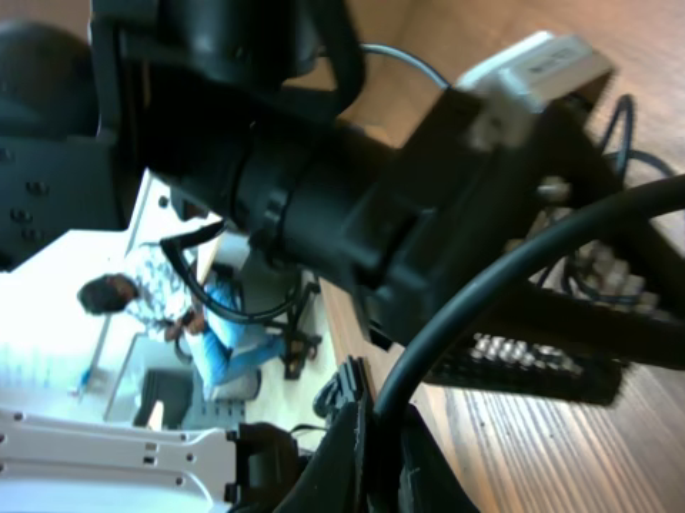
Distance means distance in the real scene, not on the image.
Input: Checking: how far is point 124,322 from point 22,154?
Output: Estimated: 324.0 centimetres.
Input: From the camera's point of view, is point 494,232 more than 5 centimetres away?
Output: yes
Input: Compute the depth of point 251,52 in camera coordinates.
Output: Roughly 14.6 centimetres from the viewpoint.
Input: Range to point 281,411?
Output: Maybe 265.9 centimetres.
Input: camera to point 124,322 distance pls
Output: 308.7 centimetres or so.
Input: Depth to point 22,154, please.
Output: Depth: 14.9 centimetres.
